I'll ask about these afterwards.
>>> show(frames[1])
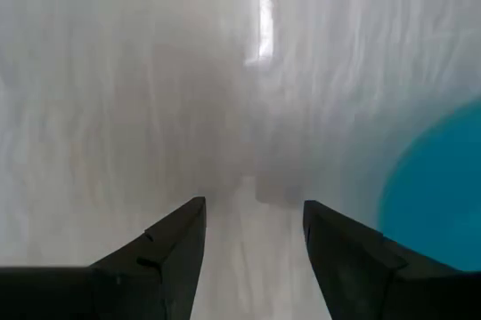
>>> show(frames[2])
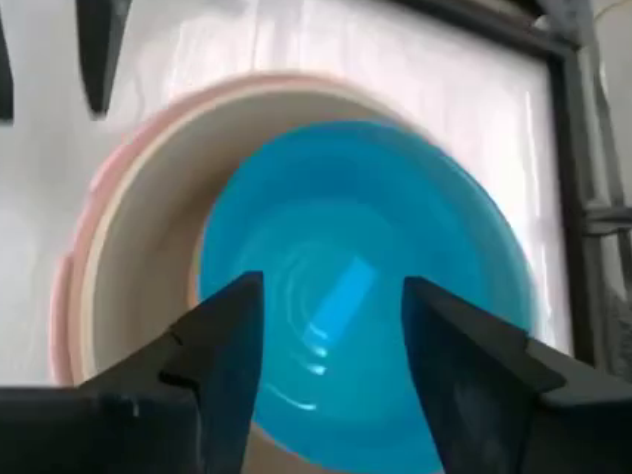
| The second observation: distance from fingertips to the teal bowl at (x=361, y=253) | 4.4 inches. |
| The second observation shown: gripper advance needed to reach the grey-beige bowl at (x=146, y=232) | 3.0 inches. |
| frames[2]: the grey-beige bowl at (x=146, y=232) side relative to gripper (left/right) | Left. |
